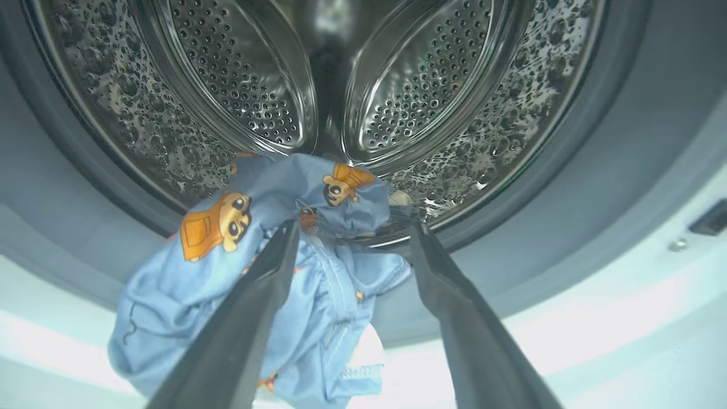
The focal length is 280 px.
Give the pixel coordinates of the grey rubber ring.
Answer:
(624, 141)

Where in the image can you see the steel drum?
[245, 74]

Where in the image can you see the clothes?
(171, 284)

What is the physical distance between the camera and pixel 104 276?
0.501ft
